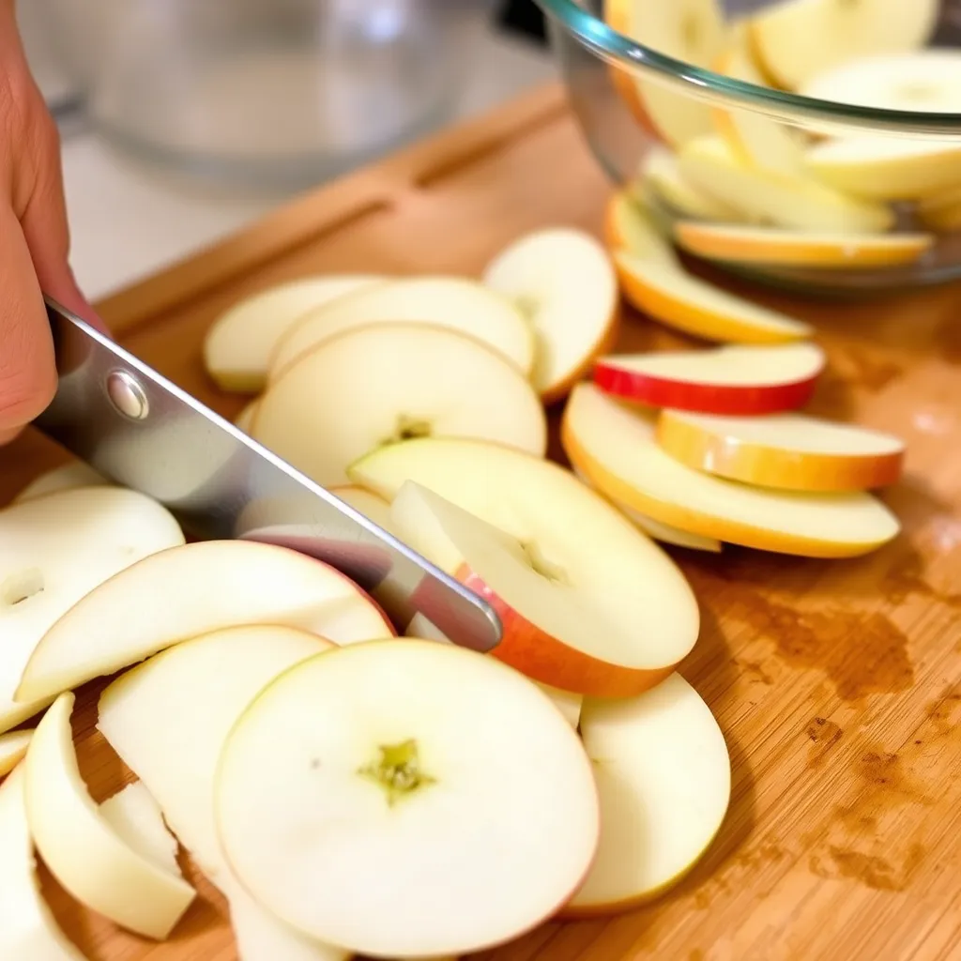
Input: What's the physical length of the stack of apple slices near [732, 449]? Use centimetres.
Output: around 7.6 cm
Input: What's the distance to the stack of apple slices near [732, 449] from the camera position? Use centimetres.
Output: It's 37.1 cm away.
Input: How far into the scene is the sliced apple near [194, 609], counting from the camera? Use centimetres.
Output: Close to 33.7 cm.
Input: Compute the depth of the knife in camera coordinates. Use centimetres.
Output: It's roughly 35.0 cm from the lens.
